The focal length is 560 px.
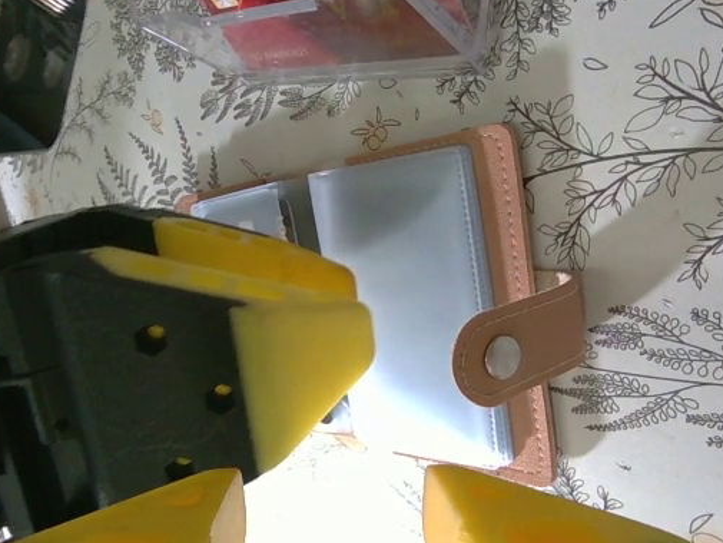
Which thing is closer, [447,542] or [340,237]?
[447,542]

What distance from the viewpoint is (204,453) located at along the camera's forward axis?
10.8 centimetres

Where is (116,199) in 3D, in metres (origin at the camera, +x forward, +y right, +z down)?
(0.298, -0.134, -0.039)

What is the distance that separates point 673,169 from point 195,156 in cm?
18.6

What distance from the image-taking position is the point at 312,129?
19.8cm

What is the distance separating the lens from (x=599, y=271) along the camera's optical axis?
5.79 inches

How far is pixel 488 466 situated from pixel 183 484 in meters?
0.113

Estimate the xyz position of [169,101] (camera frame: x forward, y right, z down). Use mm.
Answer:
(248, -87, -77)

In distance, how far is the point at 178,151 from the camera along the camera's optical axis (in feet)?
0.827

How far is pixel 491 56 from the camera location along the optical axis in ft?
0.500

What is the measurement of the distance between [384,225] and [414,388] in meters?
0.053

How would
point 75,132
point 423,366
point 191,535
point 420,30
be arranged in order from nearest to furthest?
point 191,535, point 420,30, point 423,366, point 75,132

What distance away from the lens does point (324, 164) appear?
0.651 ft

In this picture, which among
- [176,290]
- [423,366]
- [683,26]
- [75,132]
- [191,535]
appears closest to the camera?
[191,535]

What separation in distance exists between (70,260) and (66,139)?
0.841ft

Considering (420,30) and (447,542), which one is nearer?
(447,542)

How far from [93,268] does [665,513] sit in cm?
15.3

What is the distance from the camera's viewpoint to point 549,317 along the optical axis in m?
0.134

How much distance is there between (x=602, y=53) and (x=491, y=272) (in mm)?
60

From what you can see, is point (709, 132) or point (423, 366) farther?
point (423, 366)

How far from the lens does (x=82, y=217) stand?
154 mm

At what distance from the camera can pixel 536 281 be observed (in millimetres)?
156

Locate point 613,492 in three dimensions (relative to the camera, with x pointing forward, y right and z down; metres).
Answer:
(0.157, 0.070, 0.061)
